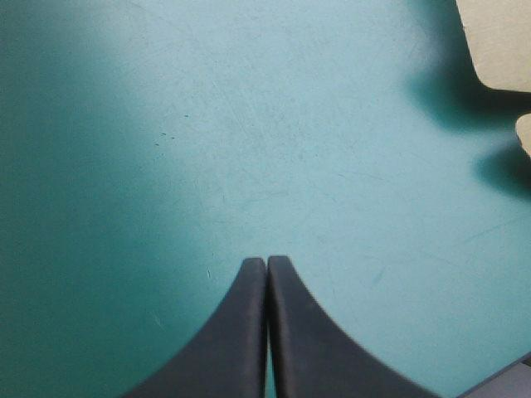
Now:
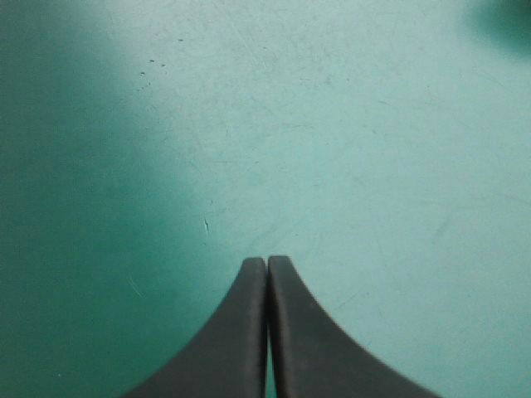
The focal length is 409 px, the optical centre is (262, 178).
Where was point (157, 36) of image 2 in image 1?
[166, 111]
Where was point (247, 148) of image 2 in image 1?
[239, 211]
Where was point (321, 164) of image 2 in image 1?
[294, 225]
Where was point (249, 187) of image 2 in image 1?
[240, 243]
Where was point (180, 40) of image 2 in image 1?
[186, 116]
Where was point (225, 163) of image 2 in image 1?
[222, 223]
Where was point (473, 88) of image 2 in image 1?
[408, 165]
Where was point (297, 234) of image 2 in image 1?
hidden
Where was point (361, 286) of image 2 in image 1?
hidden
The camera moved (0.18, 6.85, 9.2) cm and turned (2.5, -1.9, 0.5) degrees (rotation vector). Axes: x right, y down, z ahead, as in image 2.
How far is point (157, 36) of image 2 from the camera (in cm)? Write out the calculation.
In image 1: (166, 111)
Lens distortion: small
Corrected for the turn = (166, 111) rotated by (-2.5, 1.9, -0.5) degrees = (180, 130)
Parallax in y = 130 - 36 = 94 px
Pixels from centre = 130 - 178 = -48 px
Depth = (focal length × move down - pixels from centre × move ahead) / parallax = (409 × 6.85 - (-48) × 9.2) / 94 = (2801.65 - (-441.6)) / 94 = 3243.25 / 94 = 34.5 cm
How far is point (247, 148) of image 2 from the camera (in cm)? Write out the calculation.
In image 1: (239, 211)
Lens distortion: small
Corrected for the turn = (239, 211) rotated by (-2.5, 1.9, -0.5) degrees = (253, 229)
Parallax in y = 229 - 148 = 81 px
Pixels from centre = 229 - 178 = 51 px
Depth = (focal length × move down - pixels from centre × move ahead) / parallax = (409 × 6.85 - 51 × 9.2) / 81 = (2801.65 - 469.2) / 81 = 2332.45 / 81 = 28.8 cm
